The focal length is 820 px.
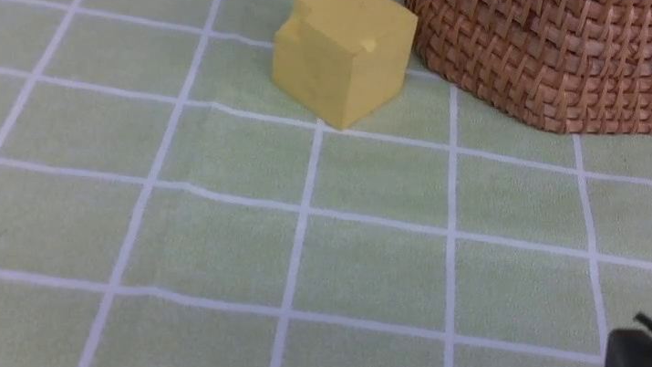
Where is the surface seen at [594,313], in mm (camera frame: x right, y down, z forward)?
(85, 41, 254)

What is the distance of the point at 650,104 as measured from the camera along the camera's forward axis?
11.68 inches

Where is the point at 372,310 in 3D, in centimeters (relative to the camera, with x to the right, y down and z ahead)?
(1.4, 3.8, 24.5)

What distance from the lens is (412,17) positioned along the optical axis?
0.935ft

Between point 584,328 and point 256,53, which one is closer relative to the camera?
point 584,328

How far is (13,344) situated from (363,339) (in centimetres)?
9.2

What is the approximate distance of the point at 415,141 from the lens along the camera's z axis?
11.65 inches

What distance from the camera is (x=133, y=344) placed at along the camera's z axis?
0.747 ft

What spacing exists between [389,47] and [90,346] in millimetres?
134

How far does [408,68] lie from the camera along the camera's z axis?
0.322 meters

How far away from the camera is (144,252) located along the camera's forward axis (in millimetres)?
248

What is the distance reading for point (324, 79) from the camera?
0.930ft

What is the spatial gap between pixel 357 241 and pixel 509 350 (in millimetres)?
58

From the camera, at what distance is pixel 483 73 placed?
0.995 ft

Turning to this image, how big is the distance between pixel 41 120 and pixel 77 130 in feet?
0.039

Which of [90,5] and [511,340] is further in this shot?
[90,5]

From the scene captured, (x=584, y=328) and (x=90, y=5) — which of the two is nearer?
(x=584, y=328)

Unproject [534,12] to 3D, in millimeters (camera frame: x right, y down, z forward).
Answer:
(71, -58, 275)

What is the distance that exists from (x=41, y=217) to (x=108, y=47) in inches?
3.14

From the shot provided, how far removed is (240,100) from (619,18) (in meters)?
0.134

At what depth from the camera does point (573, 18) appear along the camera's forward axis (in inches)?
10.58
